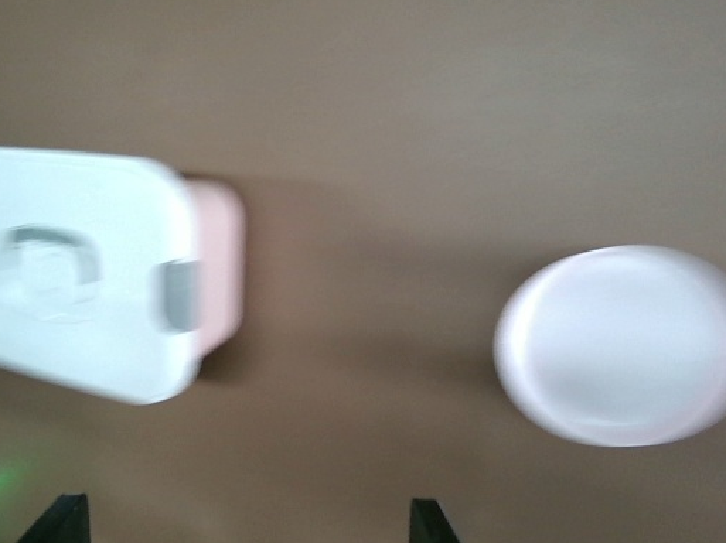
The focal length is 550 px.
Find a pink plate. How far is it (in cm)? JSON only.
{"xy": [621, 345], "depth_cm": 49.1}
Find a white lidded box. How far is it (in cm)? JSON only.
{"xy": [67, 273], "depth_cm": 55.2}
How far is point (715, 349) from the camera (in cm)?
46.0
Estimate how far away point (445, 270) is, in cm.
54.7
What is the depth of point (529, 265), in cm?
51.2
